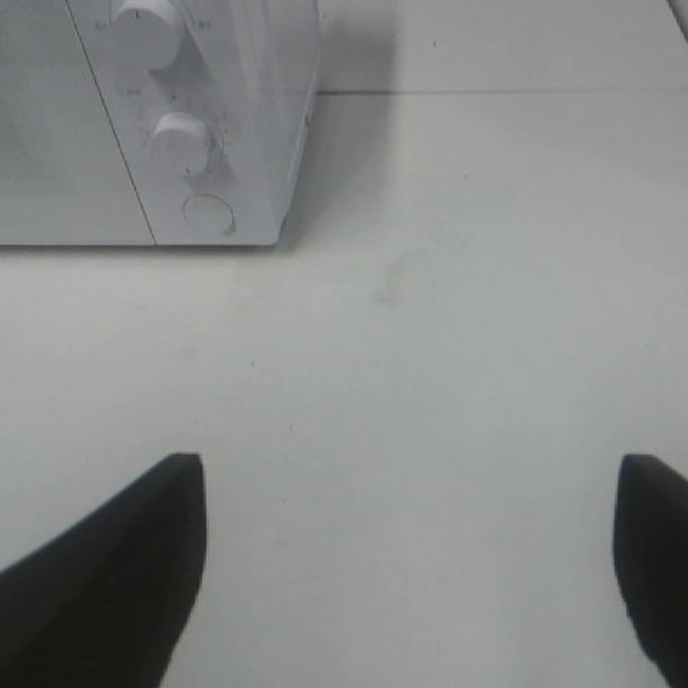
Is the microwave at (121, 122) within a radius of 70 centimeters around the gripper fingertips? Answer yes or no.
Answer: Yes
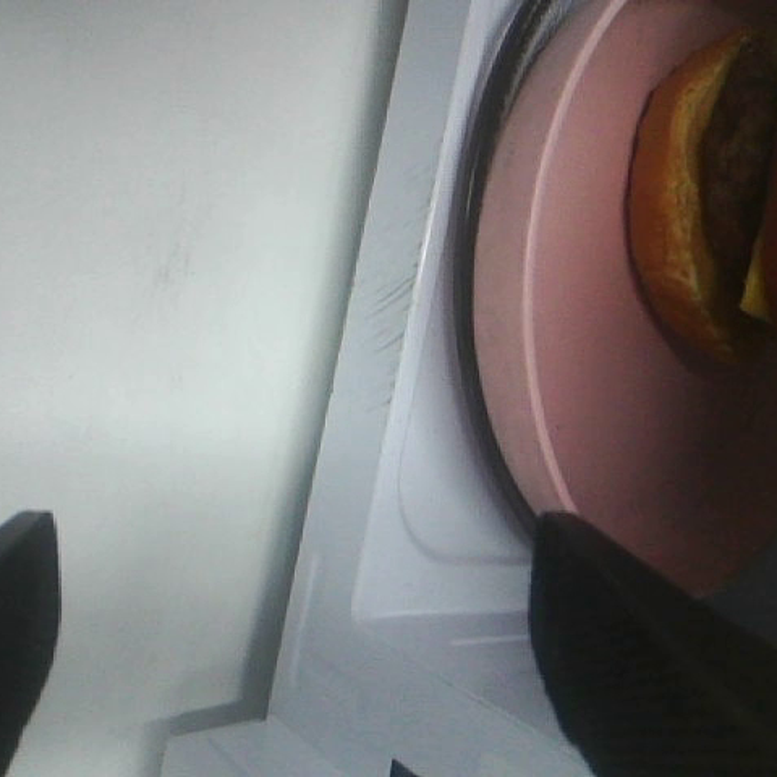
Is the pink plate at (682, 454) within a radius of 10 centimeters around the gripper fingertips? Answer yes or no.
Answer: No
